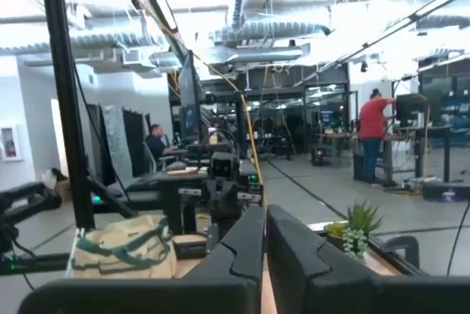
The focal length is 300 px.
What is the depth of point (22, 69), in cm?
525.6
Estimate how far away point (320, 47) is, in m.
5.939
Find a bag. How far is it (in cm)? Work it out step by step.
Location: (124, 251)
Endpoints: (76, 247), (173, 247)
Apparent size = 173 - 76 = 97 px
Physical size ≈ 17.9 cm
Distance = focal length * physical size / apparent size = 300 * 17.9 / 97 = 55.4 cm
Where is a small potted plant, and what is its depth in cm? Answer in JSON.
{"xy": [347, 232], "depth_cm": 69.9}
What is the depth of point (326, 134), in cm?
644.4
